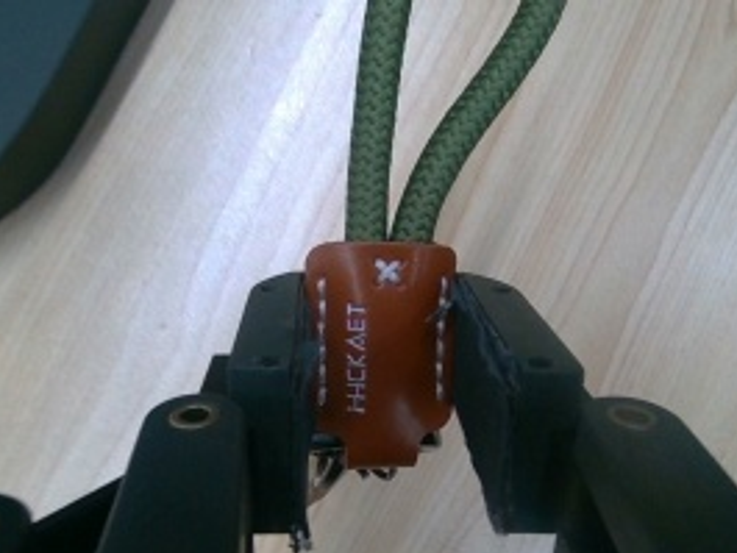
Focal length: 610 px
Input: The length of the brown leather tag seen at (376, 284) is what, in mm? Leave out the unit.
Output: 34
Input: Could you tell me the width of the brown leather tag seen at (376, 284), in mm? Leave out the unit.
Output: 21
